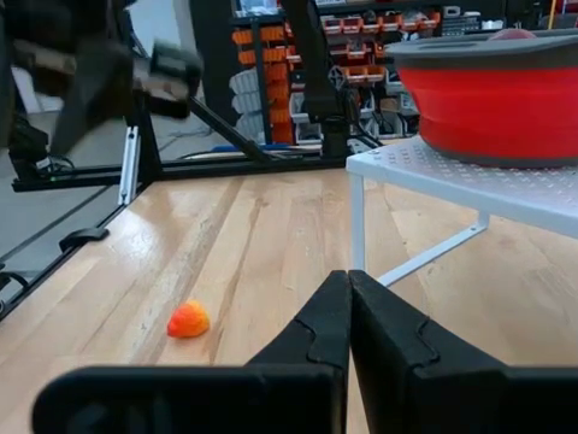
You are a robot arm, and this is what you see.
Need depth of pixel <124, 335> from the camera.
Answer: I'd say 35.8 cm.
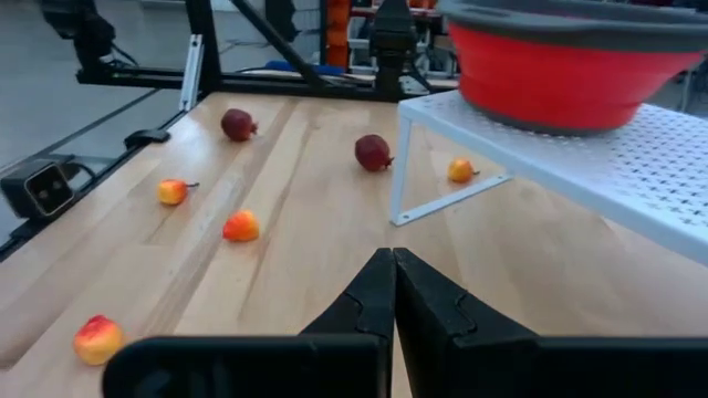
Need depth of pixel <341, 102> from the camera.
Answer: I'd say 71.7 cm.
